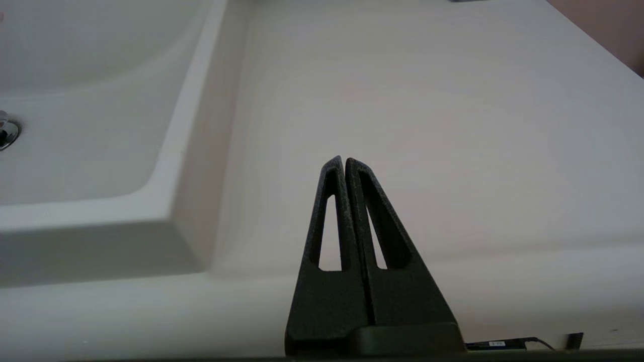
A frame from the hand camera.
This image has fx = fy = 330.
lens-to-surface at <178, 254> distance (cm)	17.4
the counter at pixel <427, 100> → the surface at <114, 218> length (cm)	24.9
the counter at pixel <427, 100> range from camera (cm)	28.5
